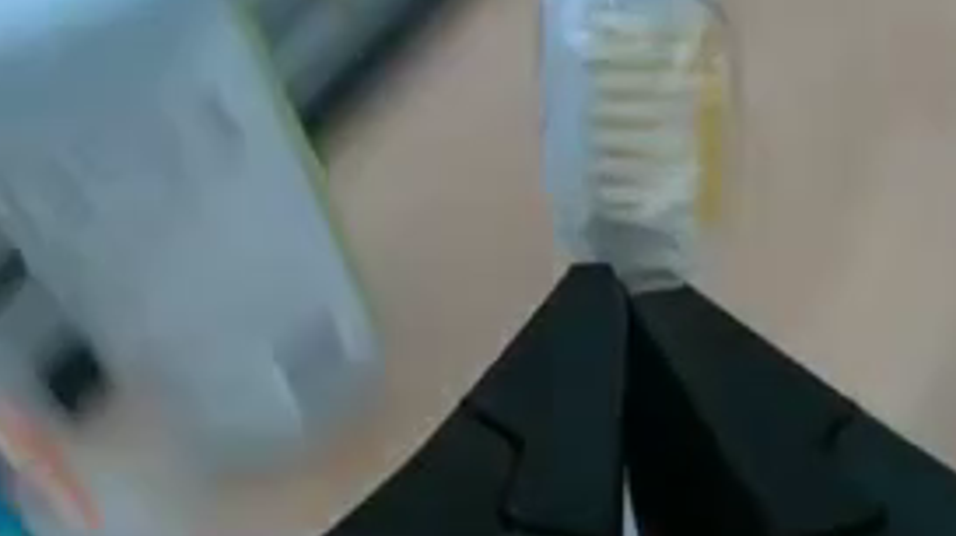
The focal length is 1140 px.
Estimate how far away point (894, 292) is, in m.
0.430
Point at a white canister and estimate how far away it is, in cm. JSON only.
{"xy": [50, 19], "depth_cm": 30.1}
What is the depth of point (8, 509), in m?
0.338
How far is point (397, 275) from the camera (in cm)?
48.9
